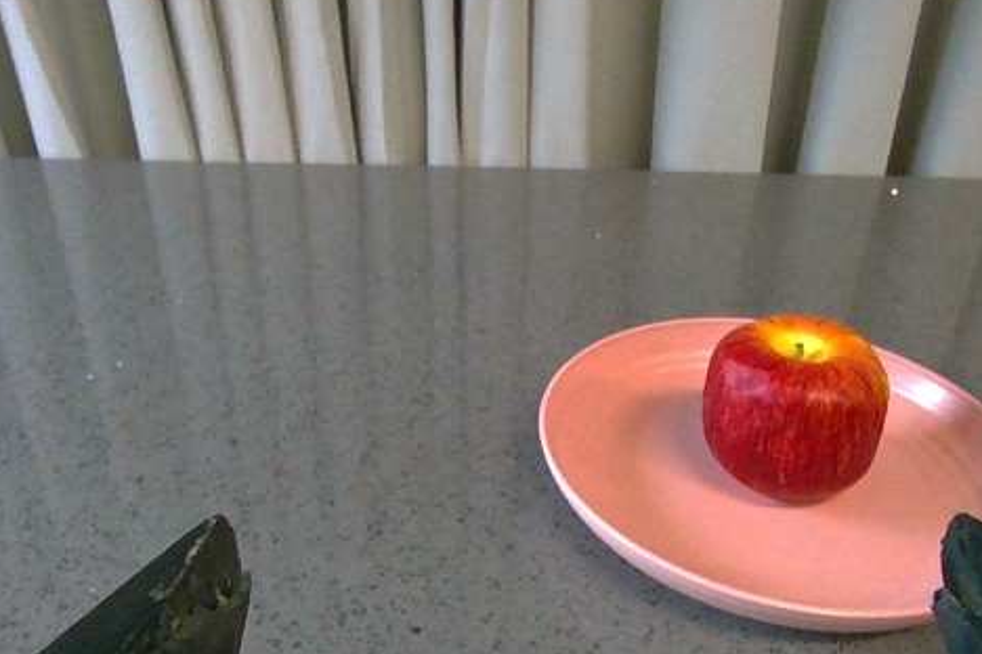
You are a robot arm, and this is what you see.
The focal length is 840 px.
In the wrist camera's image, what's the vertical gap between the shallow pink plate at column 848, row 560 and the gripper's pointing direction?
6.1 inches down

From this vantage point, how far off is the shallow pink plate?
roughly 12.4 inches

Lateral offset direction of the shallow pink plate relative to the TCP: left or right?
right

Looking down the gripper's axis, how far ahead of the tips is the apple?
roughly 7.1 inches

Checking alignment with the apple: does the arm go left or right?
right

